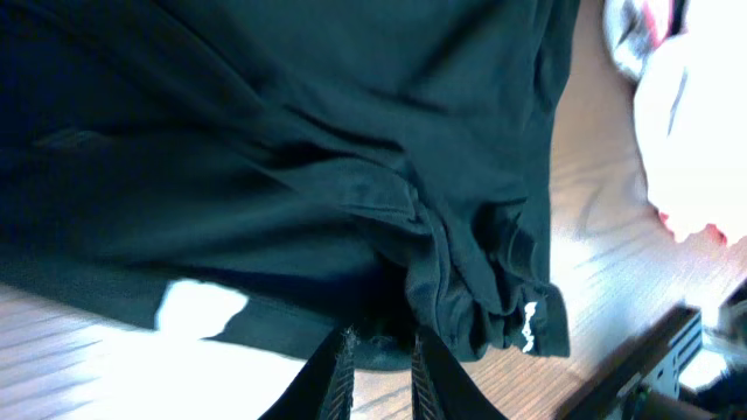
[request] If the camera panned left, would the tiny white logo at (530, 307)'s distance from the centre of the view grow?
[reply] yes
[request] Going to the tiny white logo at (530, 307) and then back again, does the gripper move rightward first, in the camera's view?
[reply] yes
